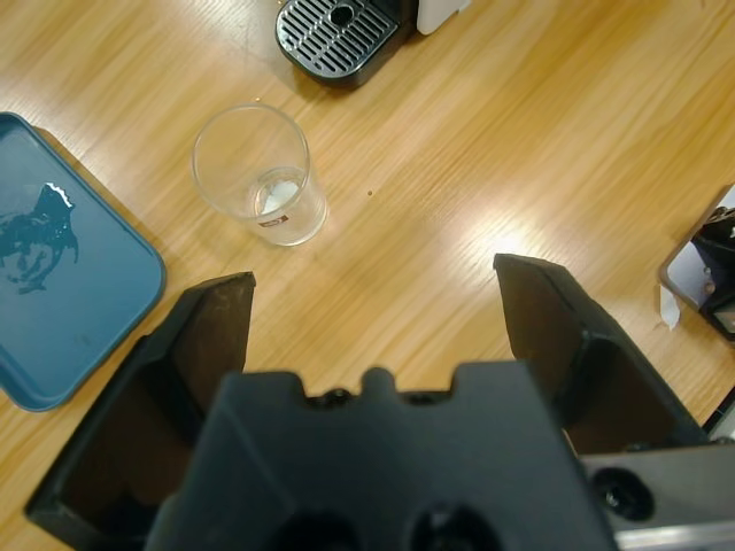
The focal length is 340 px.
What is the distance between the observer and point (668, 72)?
11.04 inches

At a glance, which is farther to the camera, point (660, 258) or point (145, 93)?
point (145, 93)

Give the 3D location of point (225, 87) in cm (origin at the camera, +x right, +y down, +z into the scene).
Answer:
(-12.8, -17.9, 29.0)

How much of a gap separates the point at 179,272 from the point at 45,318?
0.399 ft

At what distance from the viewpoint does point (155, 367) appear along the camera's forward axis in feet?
0.235

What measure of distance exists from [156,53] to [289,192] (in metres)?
0.175

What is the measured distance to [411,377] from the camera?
27.0cm

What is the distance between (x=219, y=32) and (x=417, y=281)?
27.7cm

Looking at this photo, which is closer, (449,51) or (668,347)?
(668,347)

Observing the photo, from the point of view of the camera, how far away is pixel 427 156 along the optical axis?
282 mm

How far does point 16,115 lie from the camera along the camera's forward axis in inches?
11.12

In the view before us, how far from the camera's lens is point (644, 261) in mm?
270

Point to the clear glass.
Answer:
(255, 172)

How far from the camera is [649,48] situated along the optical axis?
282 mm

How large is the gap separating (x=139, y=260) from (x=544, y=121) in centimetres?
35.4

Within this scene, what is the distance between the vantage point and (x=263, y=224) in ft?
0.695

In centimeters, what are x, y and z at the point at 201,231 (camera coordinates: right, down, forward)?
(-14.4, -5.5, 28.3)
